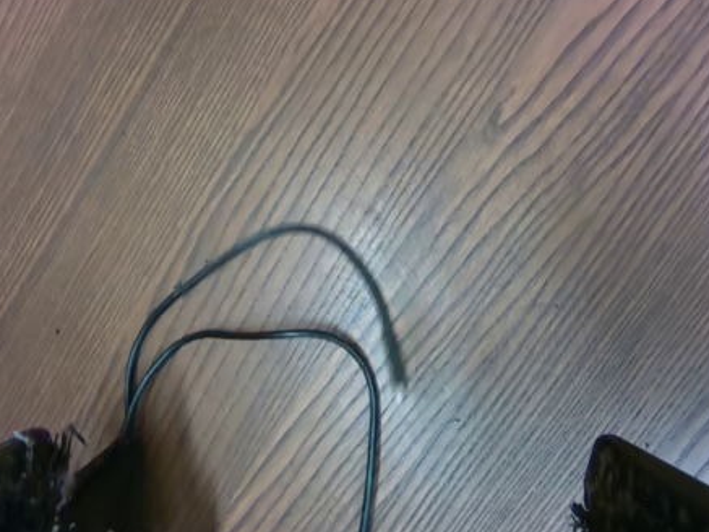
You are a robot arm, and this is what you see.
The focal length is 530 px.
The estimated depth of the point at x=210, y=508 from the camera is 32.0cm.
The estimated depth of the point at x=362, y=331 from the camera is 30.1cm.
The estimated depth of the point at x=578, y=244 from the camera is 27.6cm.
